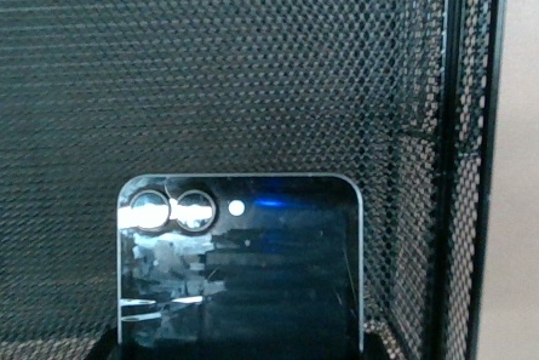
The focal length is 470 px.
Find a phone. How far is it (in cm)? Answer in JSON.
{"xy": [241, 274], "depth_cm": 13.5}
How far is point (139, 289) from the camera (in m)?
0.136
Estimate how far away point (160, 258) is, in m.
0.135
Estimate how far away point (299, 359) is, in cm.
13.6
